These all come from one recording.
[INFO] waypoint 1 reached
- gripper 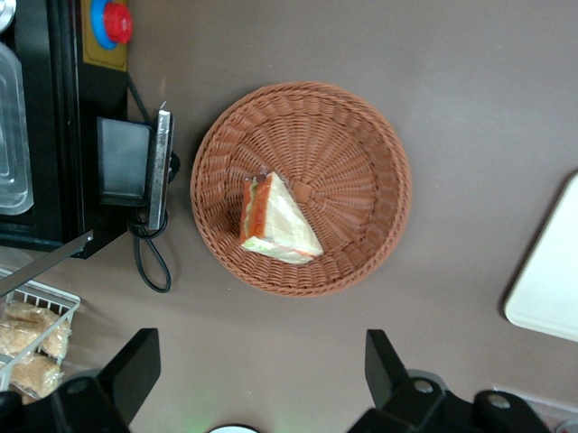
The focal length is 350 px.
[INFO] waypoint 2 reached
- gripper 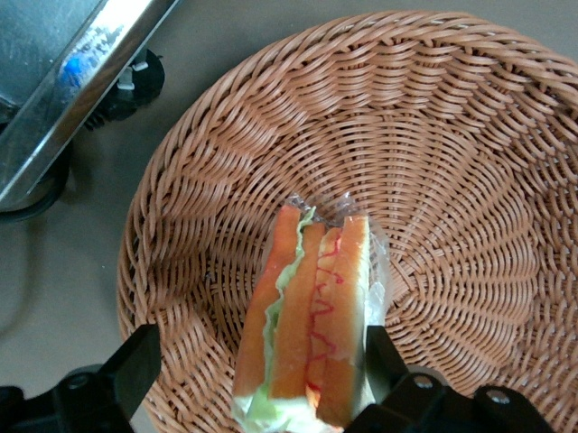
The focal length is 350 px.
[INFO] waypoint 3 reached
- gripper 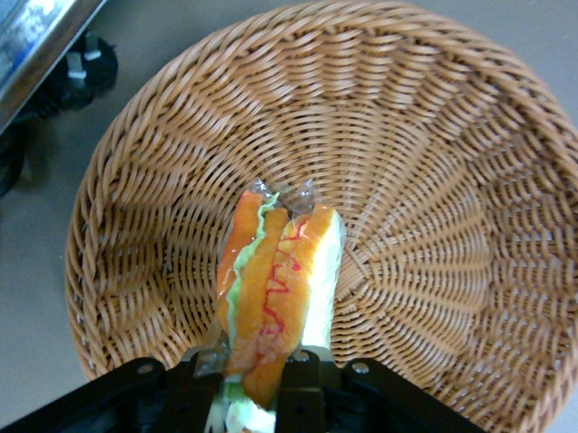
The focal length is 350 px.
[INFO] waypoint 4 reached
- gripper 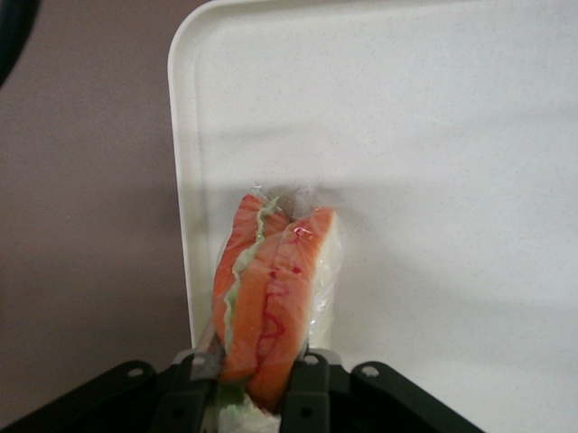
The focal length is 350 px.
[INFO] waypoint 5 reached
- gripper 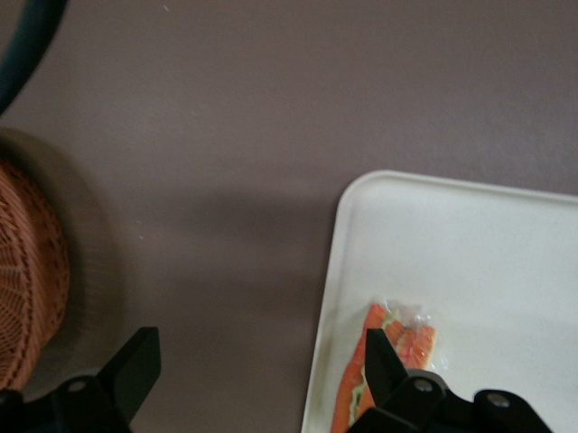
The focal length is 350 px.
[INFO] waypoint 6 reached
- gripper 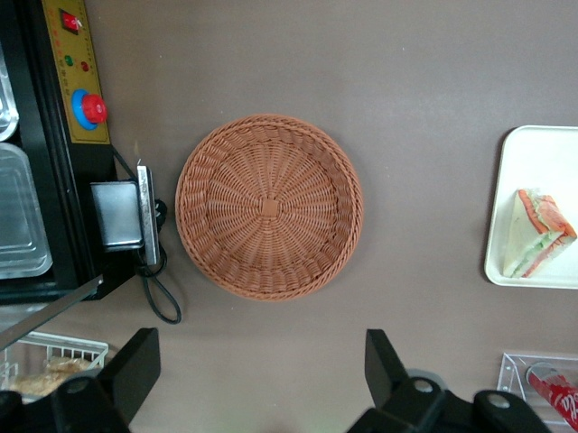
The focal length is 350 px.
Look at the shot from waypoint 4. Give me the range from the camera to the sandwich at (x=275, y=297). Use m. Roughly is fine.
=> 0.12
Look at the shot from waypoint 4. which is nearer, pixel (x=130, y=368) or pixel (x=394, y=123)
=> pixel (x=130, y=368)
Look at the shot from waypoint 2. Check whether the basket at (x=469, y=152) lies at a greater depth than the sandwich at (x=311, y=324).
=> Yes
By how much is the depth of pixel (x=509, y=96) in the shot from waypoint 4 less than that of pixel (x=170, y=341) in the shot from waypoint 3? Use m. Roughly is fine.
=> 0.05
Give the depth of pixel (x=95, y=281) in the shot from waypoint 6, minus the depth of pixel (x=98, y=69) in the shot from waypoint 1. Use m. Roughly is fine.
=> 0.10
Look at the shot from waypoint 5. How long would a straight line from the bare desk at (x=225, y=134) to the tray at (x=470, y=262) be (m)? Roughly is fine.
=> 0.22
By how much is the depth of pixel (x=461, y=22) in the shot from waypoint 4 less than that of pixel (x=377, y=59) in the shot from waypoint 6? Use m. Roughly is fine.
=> 0.37
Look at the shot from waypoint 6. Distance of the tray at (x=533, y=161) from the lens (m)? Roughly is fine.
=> 0.56
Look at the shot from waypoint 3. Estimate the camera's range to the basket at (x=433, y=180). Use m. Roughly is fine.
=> 0.22
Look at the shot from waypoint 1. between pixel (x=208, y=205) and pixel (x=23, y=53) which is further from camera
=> pixel (x=208, y=205)
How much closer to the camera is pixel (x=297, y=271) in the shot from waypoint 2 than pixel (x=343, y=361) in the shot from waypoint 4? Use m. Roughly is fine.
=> 0.06
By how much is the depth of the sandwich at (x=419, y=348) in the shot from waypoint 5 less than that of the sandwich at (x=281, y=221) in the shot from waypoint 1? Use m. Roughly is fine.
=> 0.20
